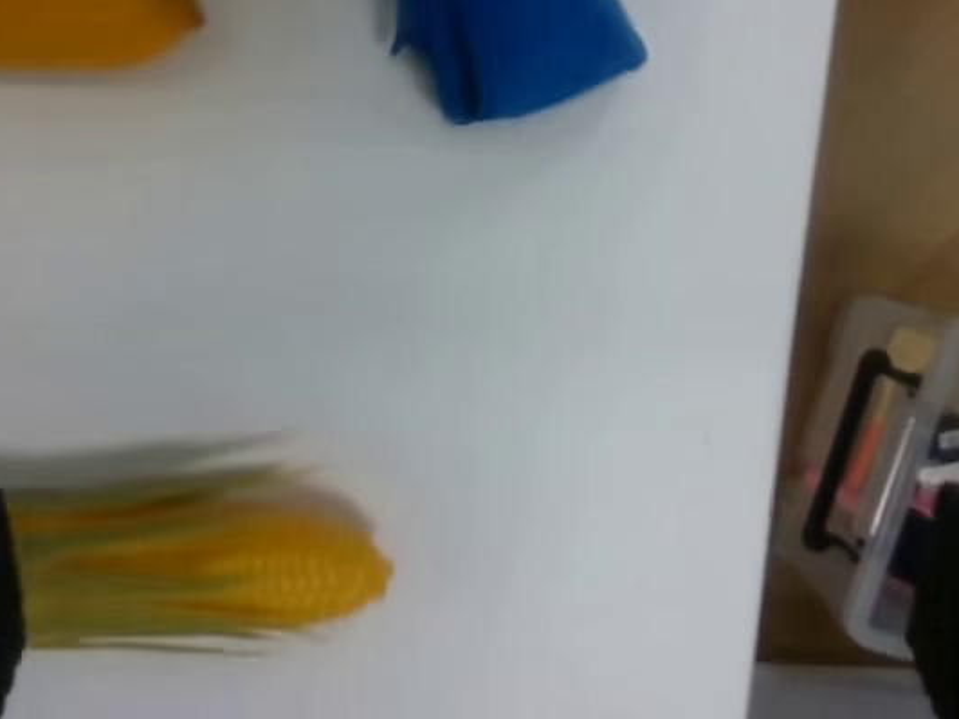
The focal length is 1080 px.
The fingertips would draw level with the cloth located at (512, 11) after a forward move of 19.9 cm.
The cloth located at (512, 11) lies to the gripper's right.
Pointing the TCP at the cloth located at (512, 11) means moving it in the image up.
